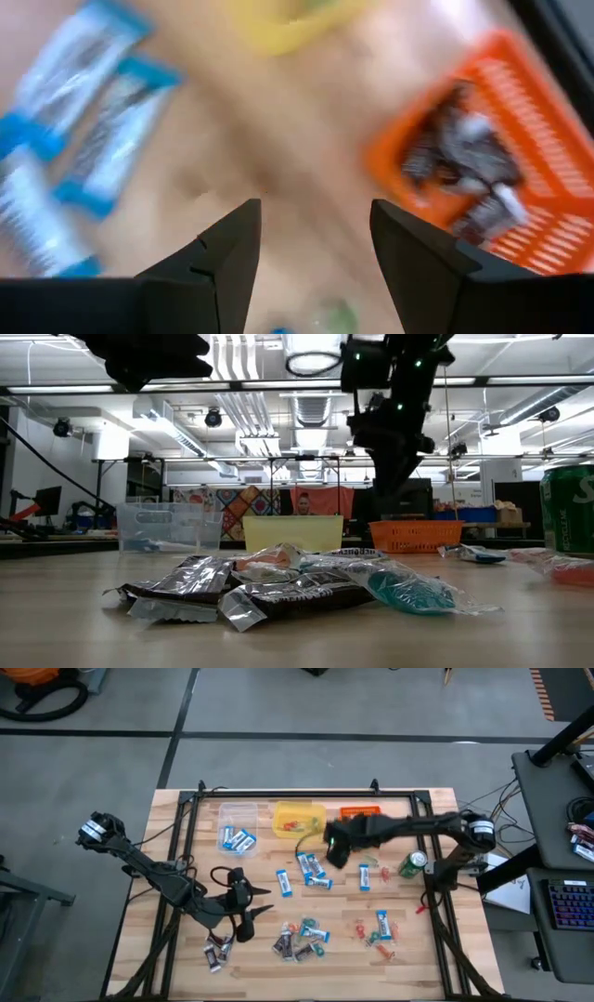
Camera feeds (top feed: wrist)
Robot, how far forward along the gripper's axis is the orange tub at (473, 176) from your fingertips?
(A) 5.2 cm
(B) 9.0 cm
(B) 9.0 cm
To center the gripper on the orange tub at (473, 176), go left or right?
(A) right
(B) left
(A) right
